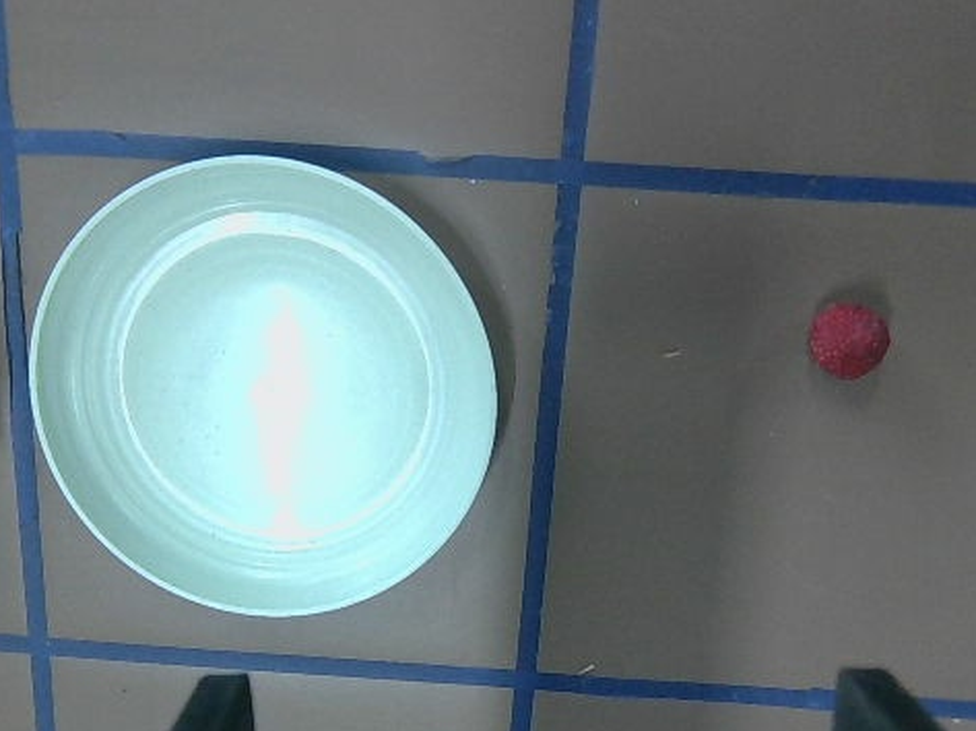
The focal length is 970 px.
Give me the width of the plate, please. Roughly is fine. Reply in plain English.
Maybe 0.19 meters.
